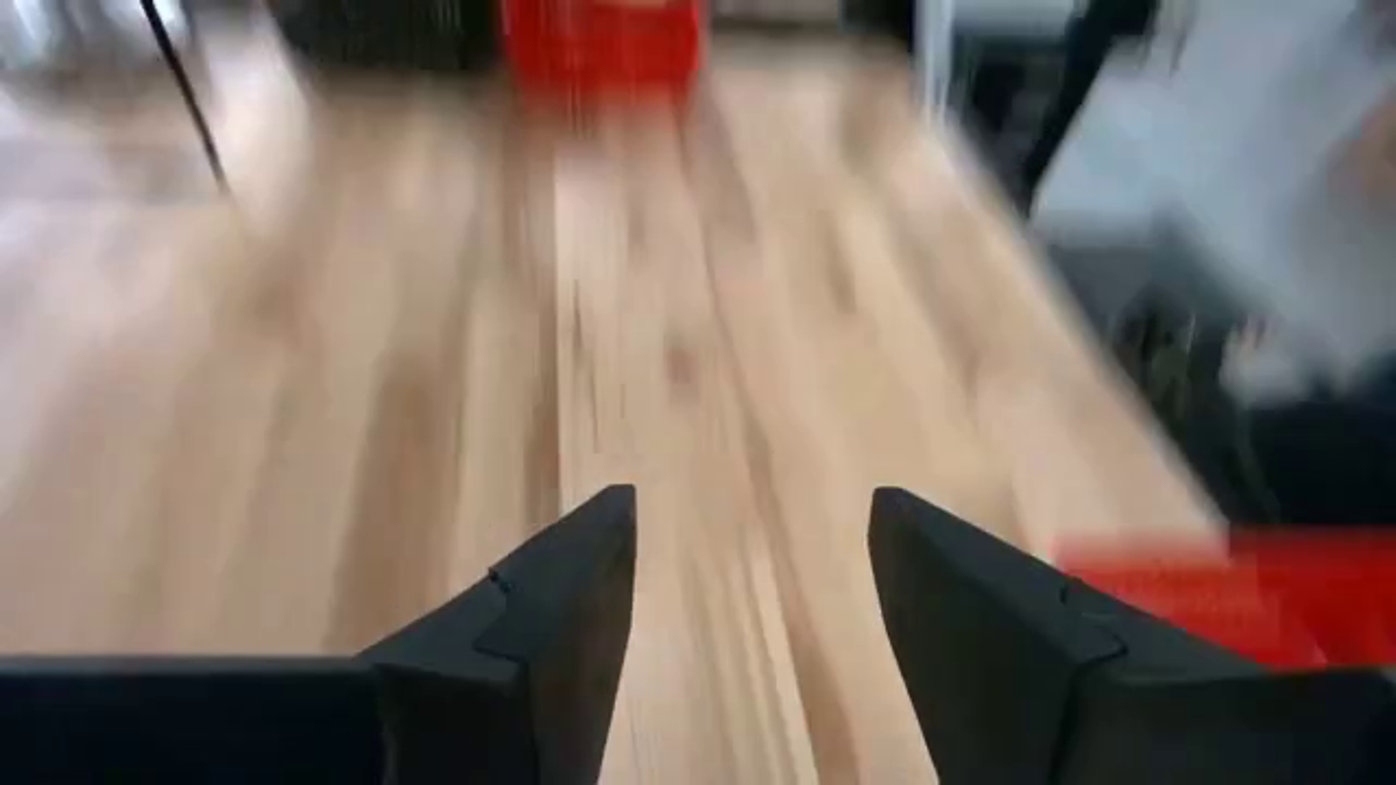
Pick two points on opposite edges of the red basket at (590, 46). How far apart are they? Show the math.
True span ≈ 15.0 cm
Opposite edges: (507, 47), (699, 47)
Apparent span = 699 − 507 = 192 px
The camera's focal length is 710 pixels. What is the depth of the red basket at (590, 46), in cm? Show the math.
Distance from the camera = focal length × true span ÷ apparent span = 710 × 15.0 ÷ 192 = 55.5 cm
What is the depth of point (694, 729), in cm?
26.0
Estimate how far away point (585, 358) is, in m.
0.374
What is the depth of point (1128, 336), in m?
0.433
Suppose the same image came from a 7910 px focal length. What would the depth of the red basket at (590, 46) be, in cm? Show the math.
Distance from the camera = focal length × true span ÷ apparent span = 7910 × 15.0 ÷ 192 = 618.0 cm
